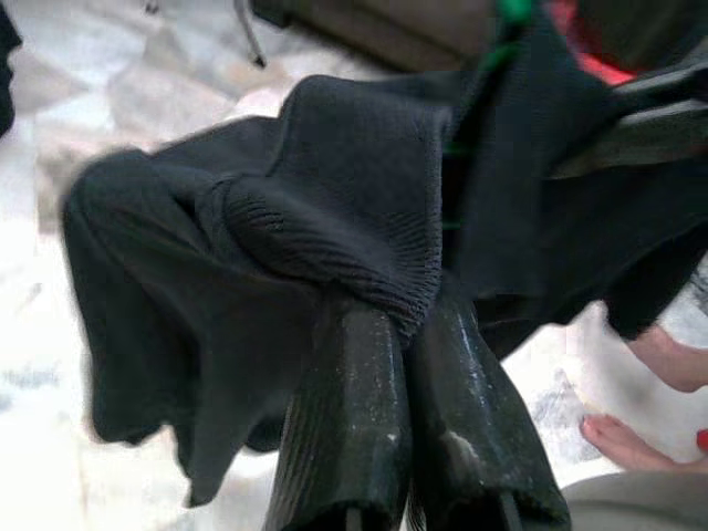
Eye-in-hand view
what depth is the spot at 23,124 at
104 centimetres.
What distance is the spot at 666,405 from the camera at?
98 centimetres.
What distance separates the spot at 614,39 from the camera?
87 centimetres.
Distance of the spot at 151,335 from the lens?
18 centimetres.
I want to know how far the spot at 167,514 is from the spot at 151,335.
65 centimetres.
